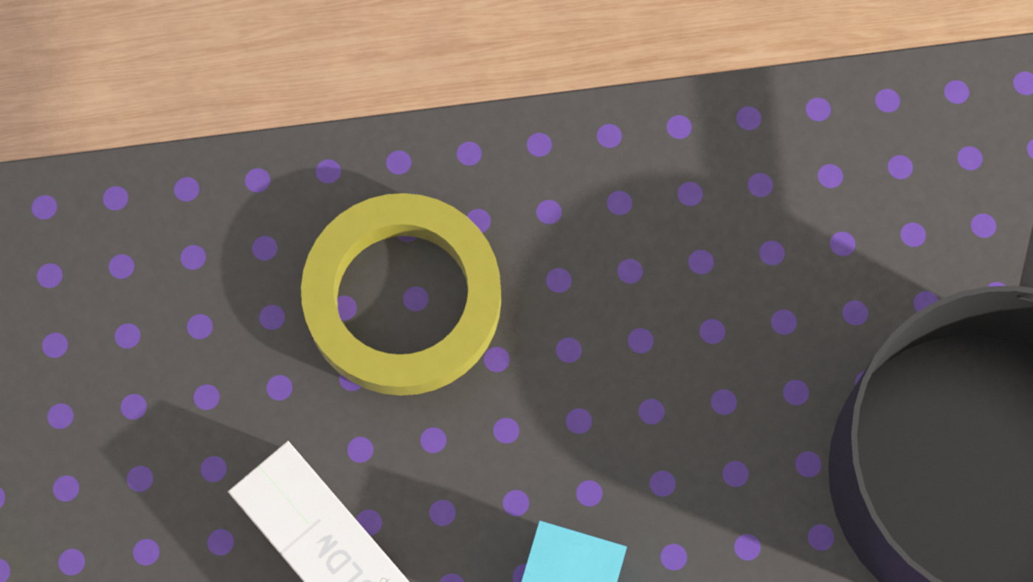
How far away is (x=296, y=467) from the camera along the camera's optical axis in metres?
1.083

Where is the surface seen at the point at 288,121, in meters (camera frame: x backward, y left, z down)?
(-2.090, 0.240, -0.178)

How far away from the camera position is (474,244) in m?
1.129

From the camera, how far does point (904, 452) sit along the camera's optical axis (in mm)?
1120

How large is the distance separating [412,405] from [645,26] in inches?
41.92

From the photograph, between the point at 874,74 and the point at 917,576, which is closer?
the point at 917,576

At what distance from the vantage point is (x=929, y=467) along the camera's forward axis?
111.7 centimetres

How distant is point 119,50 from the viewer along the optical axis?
211.0cm

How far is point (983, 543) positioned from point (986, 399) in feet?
0.268

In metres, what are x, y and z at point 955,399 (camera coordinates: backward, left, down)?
(-1.127, -0.249, 0.062)

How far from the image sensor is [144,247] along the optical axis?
115.3 cm

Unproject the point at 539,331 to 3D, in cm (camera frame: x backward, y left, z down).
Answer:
(-114.1, -1.3, 2.3)

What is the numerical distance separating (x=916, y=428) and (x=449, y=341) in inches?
10.55

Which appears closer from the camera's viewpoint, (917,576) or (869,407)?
(917,576)

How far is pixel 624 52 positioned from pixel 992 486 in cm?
107.0

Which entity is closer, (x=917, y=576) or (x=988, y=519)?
(x=917, y=576)

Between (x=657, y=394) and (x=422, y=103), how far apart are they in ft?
3.324

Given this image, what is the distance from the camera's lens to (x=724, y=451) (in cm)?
112.4

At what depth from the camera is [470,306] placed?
1.120 meters

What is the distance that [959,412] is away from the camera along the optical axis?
1125 millimetres

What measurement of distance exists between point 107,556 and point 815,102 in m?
0.485
